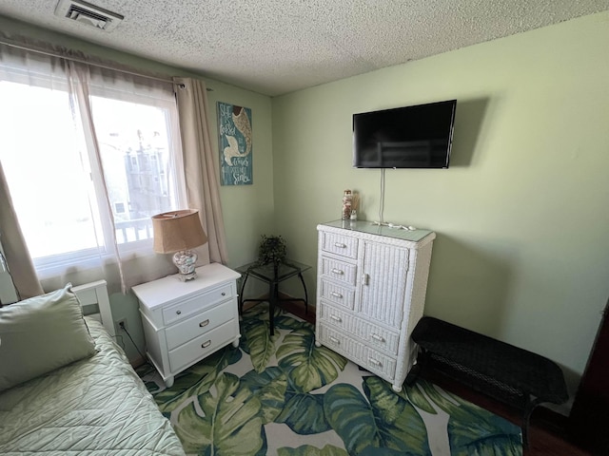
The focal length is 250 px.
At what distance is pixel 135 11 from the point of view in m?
1.23

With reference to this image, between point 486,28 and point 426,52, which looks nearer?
point 486,28

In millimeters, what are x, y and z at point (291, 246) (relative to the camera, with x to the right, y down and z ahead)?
(-150, 216, 2893)

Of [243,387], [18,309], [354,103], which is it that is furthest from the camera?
[354,103]

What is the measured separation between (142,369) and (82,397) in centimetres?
103

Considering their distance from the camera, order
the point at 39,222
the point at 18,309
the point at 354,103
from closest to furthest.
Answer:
the point at 18,309
the point at 39,222
the point at 354,103

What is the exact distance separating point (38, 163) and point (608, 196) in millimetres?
3158

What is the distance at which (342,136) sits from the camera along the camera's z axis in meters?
2.26

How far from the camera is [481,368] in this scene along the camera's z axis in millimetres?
1459

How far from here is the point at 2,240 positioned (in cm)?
133

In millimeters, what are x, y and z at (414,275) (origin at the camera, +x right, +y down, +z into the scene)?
(714, 306, 1612)

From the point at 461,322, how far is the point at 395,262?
77 centimetres

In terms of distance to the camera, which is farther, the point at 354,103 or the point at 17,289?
the point at 354,103

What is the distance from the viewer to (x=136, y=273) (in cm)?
191

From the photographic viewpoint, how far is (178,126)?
1.96 metres

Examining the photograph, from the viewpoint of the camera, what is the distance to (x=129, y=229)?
6.11 ft

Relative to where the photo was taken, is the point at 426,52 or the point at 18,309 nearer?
the point at 18,309

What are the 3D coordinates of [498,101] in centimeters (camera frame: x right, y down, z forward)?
(119, -78, 152)

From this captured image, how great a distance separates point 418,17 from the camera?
127cm

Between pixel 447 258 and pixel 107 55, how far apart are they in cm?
275

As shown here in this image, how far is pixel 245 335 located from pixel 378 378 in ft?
4.05

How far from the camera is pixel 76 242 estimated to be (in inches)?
64.4

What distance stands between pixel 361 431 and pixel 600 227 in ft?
5.79
